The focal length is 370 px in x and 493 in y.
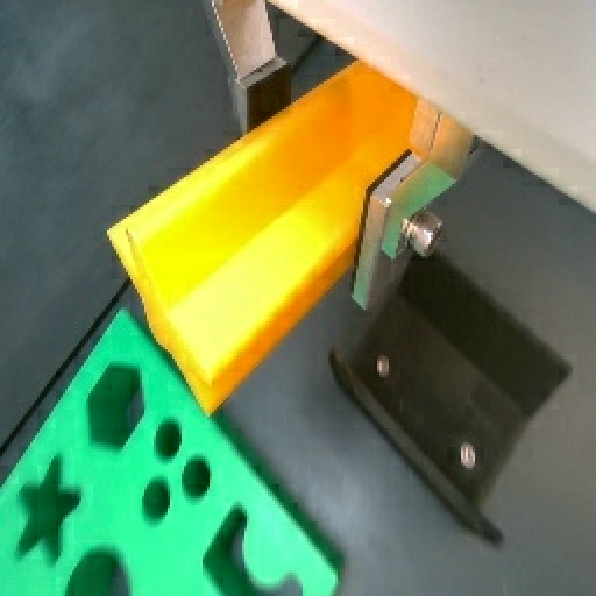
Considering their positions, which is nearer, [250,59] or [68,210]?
[250,59]

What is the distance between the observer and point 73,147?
1.074 ft

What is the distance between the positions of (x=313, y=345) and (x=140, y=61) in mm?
253

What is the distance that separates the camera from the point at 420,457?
0.225 m

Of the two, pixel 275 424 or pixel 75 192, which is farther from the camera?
pixel 75 192

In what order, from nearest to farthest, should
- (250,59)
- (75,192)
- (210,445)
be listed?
(250,59) < (210,445) < (75,192)

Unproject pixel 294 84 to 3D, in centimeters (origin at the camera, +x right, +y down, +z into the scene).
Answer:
(0.4, -17.6, 39.6)

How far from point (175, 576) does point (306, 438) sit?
11.8 cm

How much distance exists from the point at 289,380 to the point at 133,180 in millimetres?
209

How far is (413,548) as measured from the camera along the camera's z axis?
26.1cm

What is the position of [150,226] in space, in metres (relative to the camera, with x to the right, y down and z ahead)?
(-0.042, -0.017, 0.109)

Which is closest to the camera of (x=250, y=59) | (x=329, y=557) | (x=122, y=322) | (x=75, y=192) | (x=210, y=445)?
(x=250, y=59)

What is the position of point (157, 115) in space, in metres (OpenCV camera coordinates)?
(-0.129, -0.134, 0.349)

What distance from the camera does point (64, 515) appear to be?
29.5cm

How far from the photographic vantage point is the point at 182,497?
255mm

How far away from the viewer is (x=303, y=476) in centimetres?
29.0

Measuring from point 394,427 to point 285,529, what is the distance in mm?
87

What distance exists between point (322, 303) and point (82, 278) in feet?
0.757

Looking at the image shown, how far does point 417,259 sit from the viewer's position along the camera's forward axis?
285 millimetres

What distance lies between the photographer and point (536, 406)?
0.256m

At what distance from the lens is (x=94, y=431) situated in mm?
289

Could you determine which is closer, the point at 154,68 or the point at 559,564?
the point at 559,564

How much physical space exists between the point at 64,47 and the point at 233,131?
0.156 m
